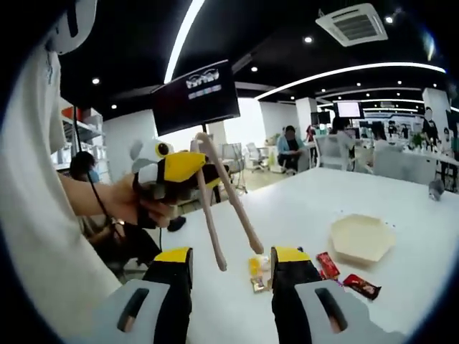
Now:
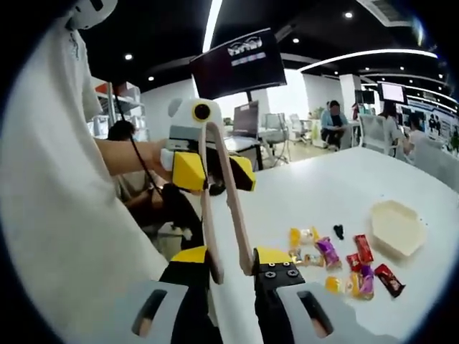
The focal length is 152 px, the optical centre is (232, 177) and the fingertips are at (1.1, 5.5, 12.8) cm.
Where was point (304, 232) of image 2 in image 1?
[264, 259]
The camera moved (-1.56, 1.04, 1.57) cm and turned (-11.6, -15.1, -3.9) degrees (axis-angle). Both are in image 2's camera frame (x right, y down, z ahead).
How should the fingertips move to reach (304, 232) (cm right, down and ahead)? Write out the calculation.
Match in image 1: (264, 259)
Lens distortion: too large to triangulate
Depth ≈ 30.0 cm
Right of the camera ≈ 16.3 cm
Down from the camera ≈ 12.4 cm
From the fingertips = (right, down, depth) - fingertips = (16.3, 12.4, 30.0) - (1.1, 5.5, 12.8) = (15.2, 6.9, 17.2) cm
Would closing now pinch that exact spot? no
